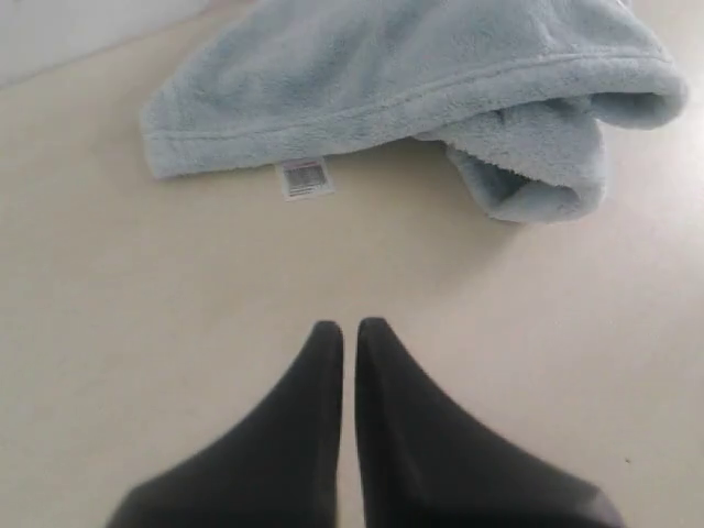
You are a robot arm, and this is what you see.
Would the towel near (509, 81) have to shift to the right or to the left to be centred horizontally in the shot?
=> Left.
If the gripper fingers can only open to 1cm, is the small white label narrow enough to fit between them? Return a boolean.
=> False
In image coordinates, must the towel near (509, 81) move up or down to reach the small white label?
=> Down.
The small white label doesn't move. Which way, right or left, does the towel near (509, 81) need to travel in the image to reach it?
=> Left.
